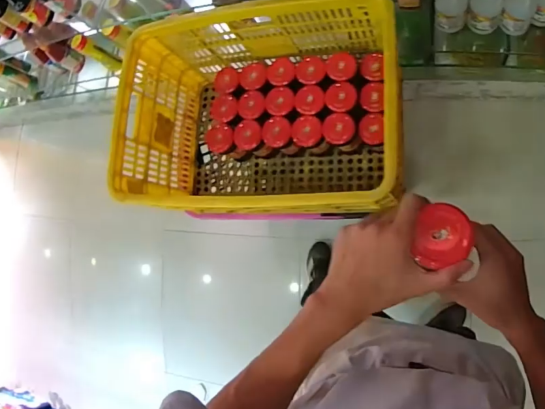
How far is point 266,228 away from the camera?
1.583 m

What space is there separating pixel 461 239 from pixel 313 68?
1.937 ft

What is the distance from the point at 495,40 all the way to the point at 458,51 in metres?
0.123

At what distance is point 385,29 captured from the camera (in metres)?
0.627

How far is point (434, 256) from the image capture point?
37.3cm

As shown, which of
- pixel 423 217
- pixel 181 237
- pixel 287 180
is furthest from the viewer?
pixel 181 237

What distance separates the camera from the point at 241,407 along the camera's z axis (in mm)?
382

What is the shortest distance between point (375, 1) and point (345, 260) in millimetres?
479

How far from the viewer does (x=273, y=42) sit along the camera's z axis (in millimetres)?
848

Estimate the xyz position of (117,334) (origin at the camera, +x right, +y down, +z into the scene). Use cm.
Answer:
(-78.3, 62.0, 187.3)

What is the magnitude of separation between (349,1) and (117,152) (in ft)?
1.735

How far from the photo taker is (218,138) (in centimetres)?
91.6

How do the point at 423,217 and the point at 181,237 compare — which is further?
the point at 181,237

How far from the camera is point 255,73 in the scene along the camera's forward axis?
0.898 metres

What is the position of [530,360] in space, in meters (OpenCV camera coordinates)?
(0.259, 0.174, 0.358)

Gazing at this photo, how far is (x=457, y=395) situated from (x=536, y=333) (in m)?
0.121

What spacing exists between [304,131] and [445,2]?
1.498 feet

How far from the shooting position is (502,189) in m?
1.288

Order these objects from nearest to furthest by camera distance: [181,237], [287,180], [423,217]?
1. [423,217]
2. [287,180]
3. [181,237]

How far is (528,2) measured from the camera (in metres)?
0.757

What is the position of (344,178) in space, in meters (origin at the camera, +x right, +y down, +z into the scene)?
(0.164, -0.060, 0.947)
